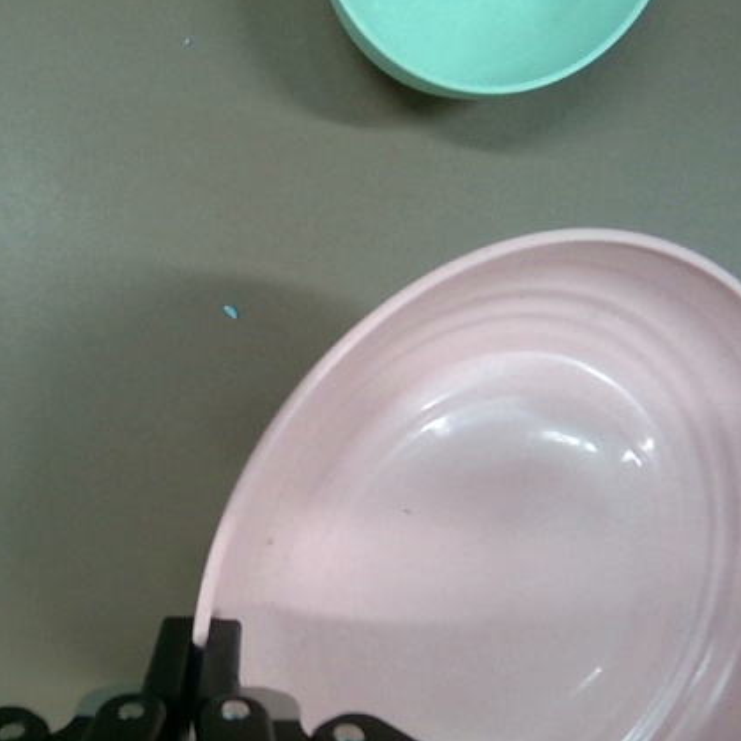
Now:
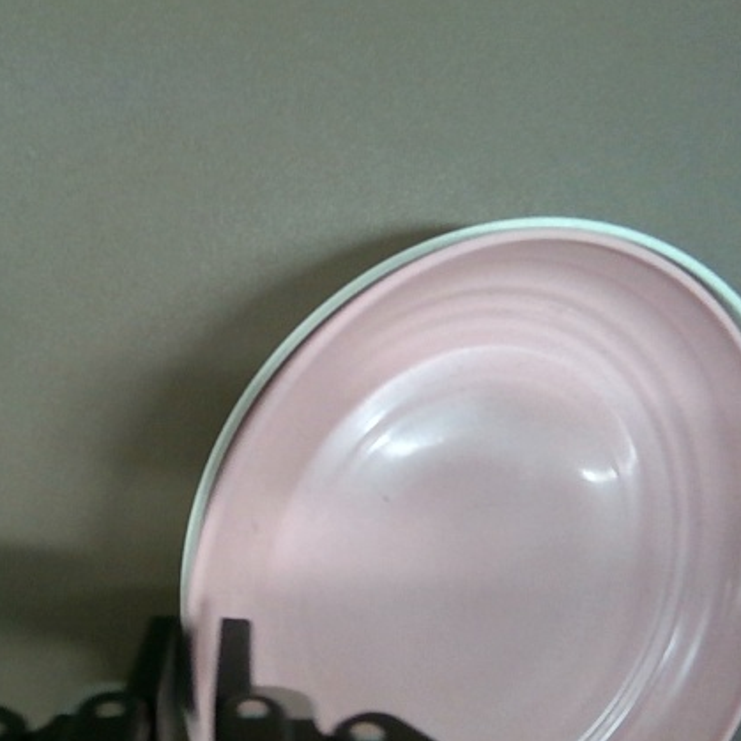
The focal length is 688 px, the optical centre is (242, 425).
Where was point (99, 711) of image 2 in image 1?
on the gripper
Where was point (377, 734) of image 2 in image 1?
on the gripper
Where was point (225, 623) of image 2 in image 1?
on the gripper
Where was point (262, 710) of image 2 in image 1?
on the gripper
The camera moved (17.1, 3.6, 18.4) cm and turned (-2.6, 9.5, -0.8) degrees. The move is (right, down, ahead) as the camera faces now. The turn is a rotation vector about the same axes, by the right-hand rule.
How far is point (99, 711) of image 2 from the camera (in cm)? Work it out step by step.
Match in image 1: it moves with the camera, so can't triangulate
Estimated depth ≈ 11.7 cm
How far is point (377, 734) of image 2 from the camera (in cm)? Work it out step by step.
Match in image 1: it moves with the camera, so can't triangulate
Estimated depth ≈ 10.9 cm
